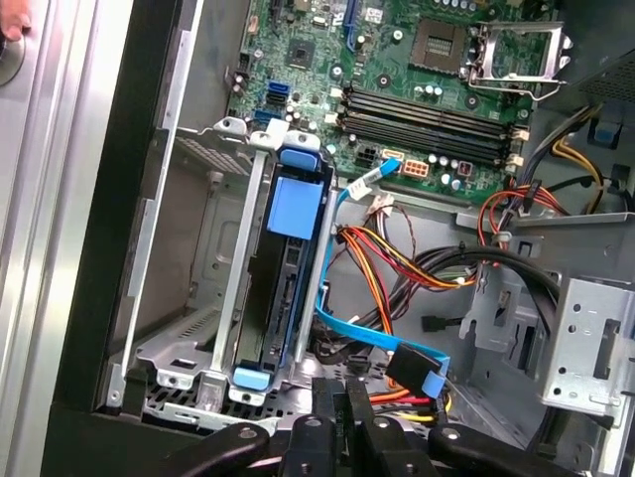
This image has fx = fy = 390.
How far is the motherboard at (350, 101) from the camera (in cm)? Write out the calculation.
Real size ≈ 24.8 cm
Endpoints: (229, 101), (532, 101)
Size in the image = 532 − 229 = 303 px
Distance = focal length × real size ÷ size in the image = 390 × 24.8 ÷ 303 = 31.9 cm
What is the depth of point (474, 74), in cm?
31.7
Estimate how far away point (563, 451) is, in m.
0.204
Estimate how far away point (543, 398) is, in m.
0.181
